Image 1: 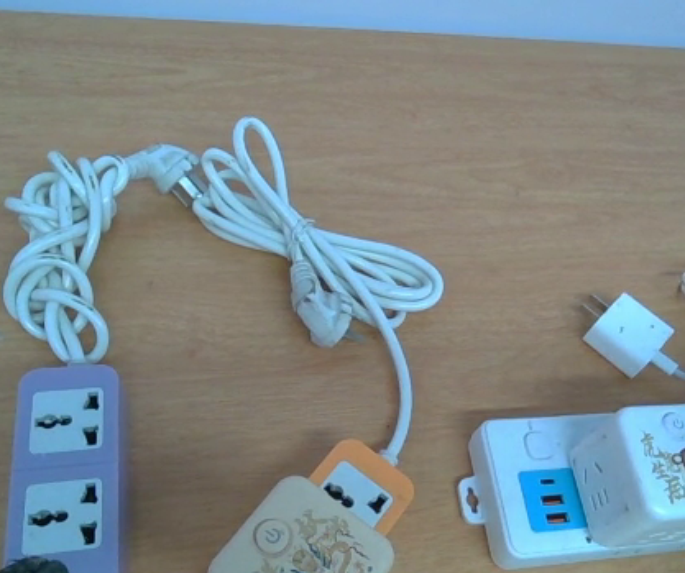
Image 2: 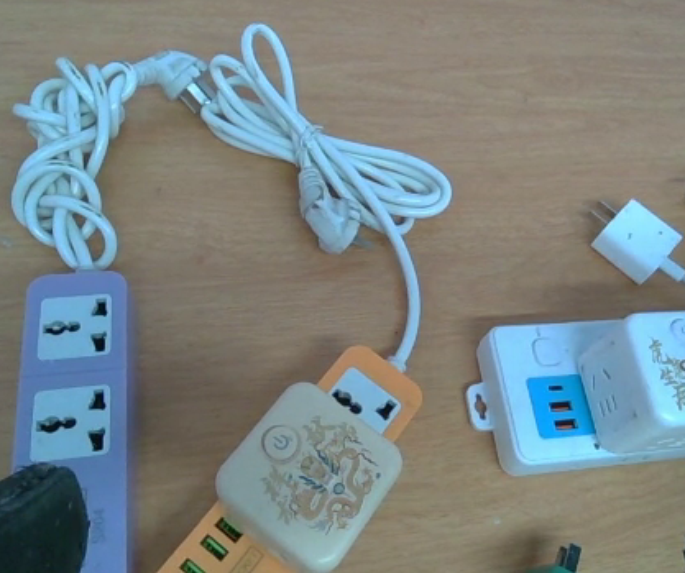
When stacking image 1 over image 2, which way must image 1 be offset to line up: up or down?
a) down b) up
b
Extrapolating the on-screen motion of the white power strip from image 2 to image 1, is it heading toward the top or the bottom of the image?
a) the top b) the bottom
b
